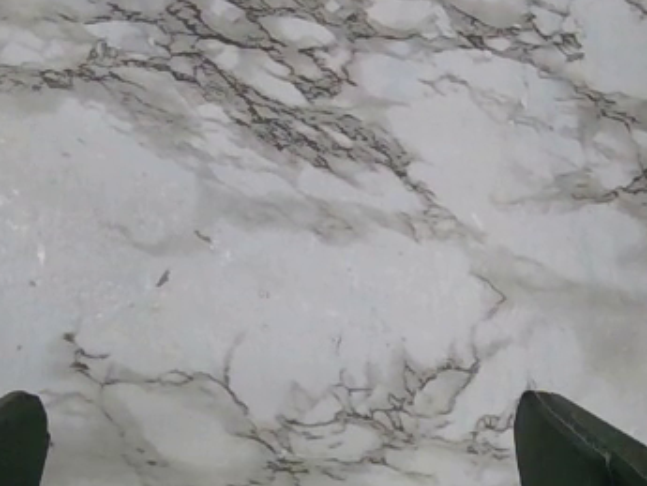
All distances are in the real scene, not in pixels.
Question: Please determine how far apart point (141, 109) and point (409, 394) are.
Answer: 13.7 cm

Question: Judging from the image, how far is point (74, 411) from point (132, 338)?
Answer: 3.0 cm

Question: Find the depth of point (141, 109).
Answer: 27.6 cm

